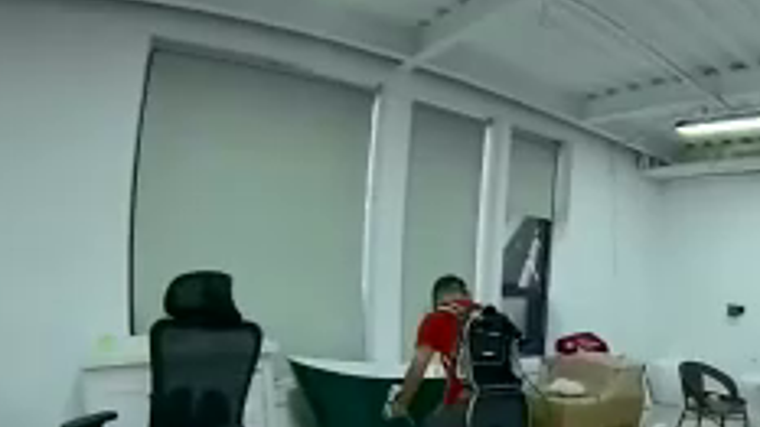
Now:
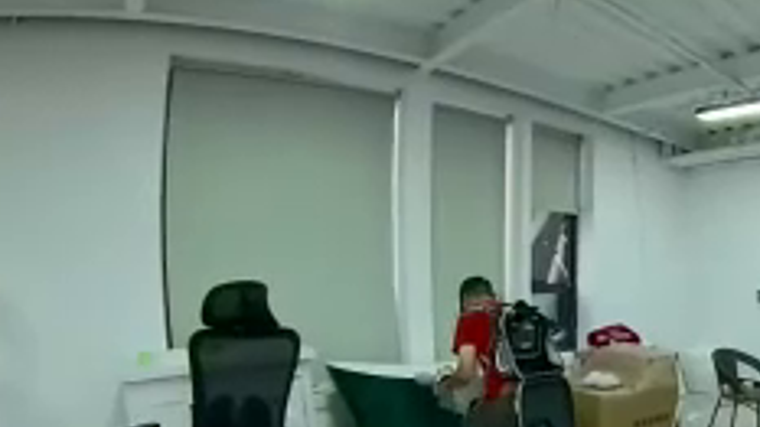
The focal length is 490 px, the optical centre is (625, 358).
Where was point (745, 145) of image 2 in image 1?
[722, 160]
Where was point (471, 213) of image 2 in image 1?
[445, 213]
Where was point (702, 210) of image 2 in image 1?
[677, 222]
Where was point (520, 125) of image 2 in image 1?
[499, 128]
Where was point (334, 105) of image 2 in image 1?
[313, 97]
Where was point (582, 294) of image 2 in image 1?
[552, 301]
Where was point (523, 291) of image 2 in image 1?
[493, 295]
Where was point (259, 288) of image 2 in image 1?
[223, 279]
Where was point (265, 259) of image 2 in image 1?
[233, 249]
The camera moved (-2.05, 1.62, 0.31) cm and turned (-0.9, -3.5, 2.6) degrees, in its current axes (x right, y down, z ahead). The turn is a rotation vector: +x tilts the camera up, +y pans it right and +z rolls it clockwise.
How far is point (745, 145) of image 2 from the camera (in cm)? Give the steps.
Same point in image 1: (722, 160)
Lens distortion: too large to triangulate
Depth by eye ~ 459.4 cm
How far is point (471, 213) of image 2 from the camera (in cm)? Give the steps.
Same point in image 1: (445, 213)
Lens distortion: too large to triangulate
Depth by eye ~ 372.9 cm
